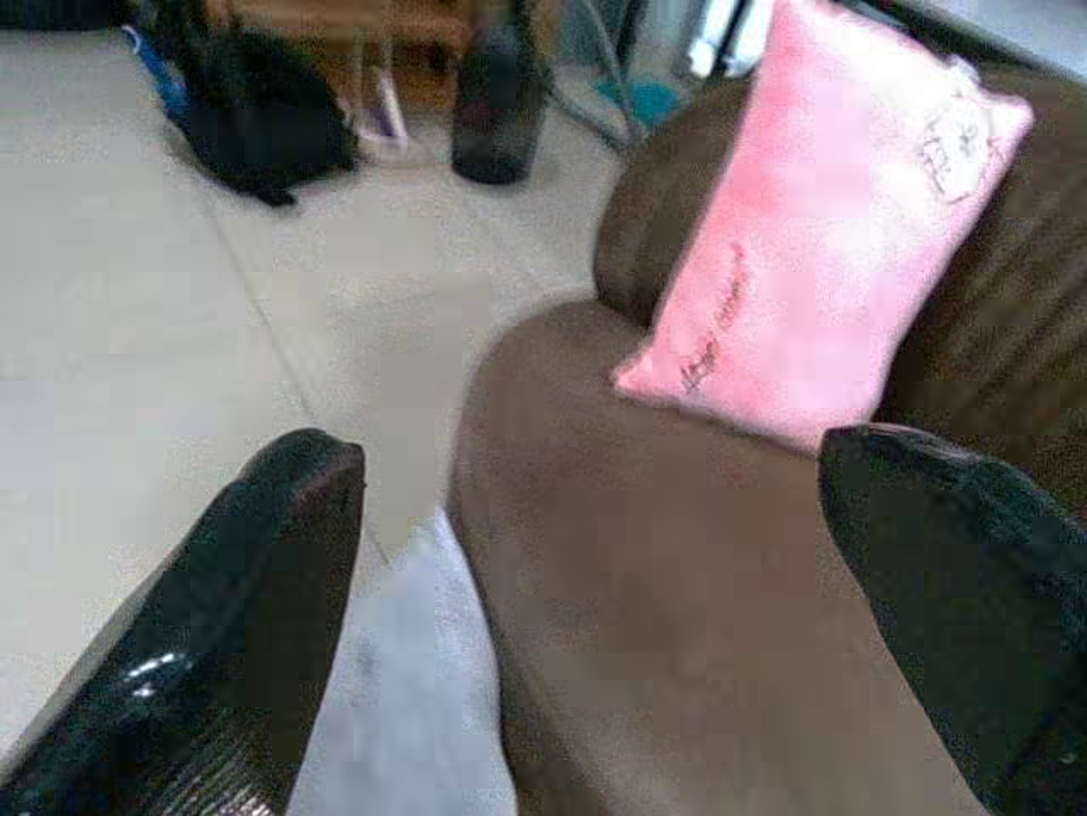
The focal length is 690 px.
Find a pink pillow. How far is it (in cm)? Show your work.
Pixel: (873, 152)
Endpoints: (745, 427), (913, 41)
Apparent size = sqrt((913 - 745)^2 + (427 - 41)^2) = 421 px
Actual size: about 37.3 cm
Distance from the camera = focal length * actual size / apparent size = 690 * 37.3 / 421 = 61.1 cm
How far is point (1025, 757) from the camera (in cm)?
6.6
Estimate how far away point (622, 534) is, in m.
0.581
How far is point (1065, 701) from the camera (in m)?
0.061
